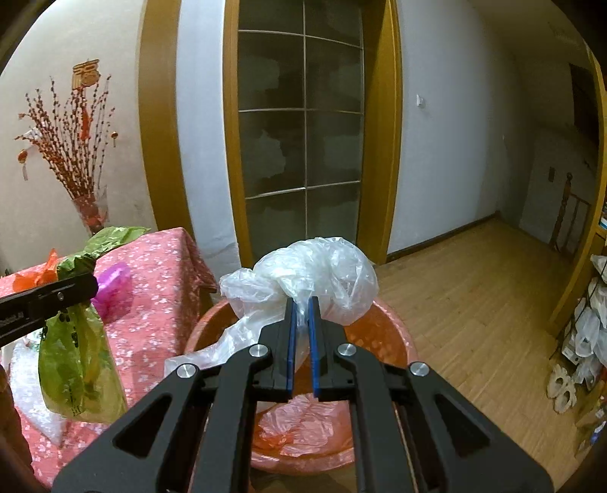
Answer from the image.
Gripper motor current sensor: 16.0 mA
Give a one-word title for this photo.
Tidying
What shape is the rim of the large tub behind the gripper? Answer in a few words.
Round, like a circle
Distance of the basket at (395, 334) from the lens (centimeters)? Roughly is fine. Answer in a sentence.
The distance between the camera and the basket at (395, 334) comes out to 27 cm.
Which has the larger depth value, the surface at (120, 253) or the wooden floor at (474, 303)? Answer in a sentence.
Of the surface at (120, 253) and the wooden floor at (474, 303), the one sitting further away is the wooden floor at (474, 303).
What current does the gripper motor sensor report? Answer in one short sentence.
The gripper motor sensor reports 16.0 mA.
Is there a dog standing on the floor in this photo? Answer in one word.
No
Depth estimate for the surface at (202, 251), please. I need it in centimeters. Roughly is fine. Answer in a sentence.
The distance between the lens and the surface at (202, 251) is 105 cm.
